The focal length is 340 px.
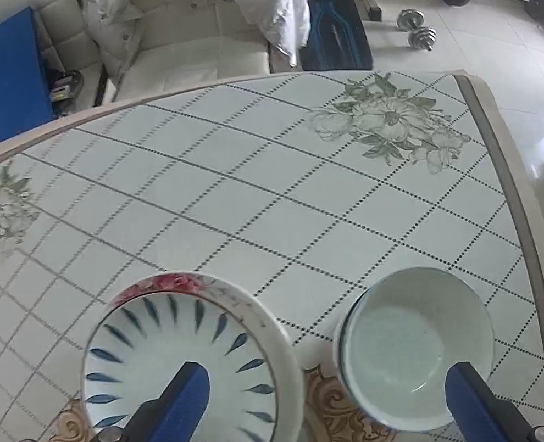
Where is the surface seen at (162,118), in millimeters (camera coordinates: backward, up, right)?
(-381, 125, -134)

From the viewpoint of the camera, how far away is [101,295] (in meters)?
0.313

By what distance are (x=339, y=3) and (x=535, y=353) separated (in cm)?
149.0

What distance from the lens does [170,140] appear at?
1.211 ft

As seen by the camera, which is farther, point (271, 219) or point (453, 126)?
point (453, 126)

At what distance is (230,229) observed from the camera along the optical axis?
1.077ft

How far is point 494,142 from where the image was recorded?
13.95 inches

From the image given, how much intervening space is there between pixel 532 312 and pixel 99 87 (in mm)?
1084

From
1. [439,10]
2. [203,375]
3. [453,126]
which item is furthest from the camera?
[439,10]

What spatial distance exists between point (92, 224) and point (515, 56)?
83.19 inches

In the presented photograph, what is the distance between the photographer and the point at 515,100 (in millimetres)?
1274

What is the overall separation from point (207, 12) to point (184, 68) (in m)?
0.169

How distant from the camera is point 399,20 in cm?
136.9

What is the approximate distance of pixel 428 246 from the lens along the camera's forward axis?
312 mm

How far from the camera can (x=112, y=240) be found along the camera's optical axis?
0.332 m

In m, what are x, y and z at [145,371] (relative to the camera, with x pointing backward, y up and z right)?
(-0.266, -0.128, -0.119)

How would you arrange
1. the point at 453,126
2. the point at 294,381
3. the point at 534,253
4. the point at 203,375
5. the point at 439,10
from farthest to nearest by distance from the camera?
1. the point at 439,10
2. the point at 453,126
3. the point at 534,253
4. the point at 294,381
5. the point at 203,375

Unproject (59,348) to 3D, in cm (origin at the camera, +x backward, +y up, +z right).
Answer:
(-29.7, -12.5, -24.0)

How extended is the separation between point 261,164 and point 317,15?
4.026 ft

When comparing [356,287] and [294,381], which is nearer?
[294,381]

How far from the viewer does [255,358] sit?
251 mm

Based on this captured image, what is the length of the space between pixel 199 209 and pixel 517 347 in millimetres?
366

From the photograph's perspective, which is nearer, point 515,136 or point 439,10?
point 515,136
